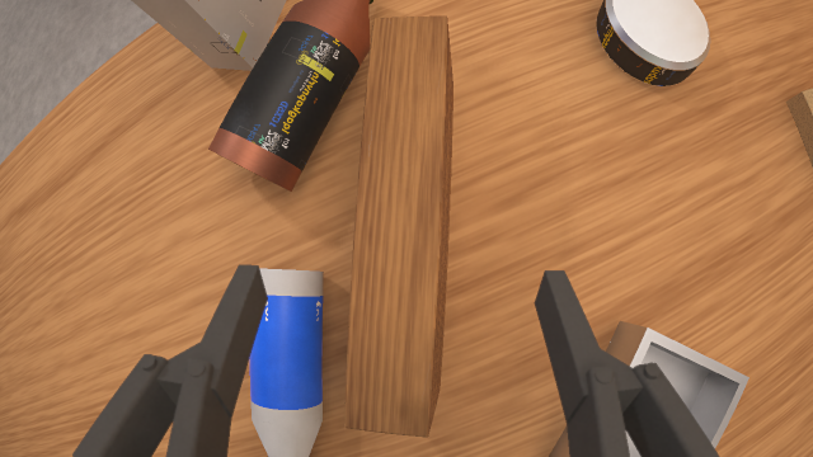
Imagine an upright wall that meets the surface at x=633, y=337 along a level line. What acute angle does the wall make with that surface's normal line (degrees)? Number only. 90
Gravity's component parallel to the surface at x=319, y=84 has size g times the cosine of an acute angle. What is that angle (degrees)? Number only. 34
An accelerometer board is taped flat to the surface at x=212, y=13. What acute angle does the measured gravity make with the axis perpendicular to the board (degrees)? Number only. 90
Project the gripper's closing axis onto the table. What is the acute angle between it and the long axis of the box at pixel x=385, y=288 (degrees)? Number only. 88
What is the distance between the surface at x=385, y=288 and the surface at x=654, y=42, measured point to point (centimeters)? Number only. 23.5
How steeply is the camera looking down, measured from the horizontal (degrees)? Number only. 79
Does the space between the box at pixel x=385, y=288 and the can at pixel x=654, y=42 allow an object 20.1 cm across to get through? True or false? False
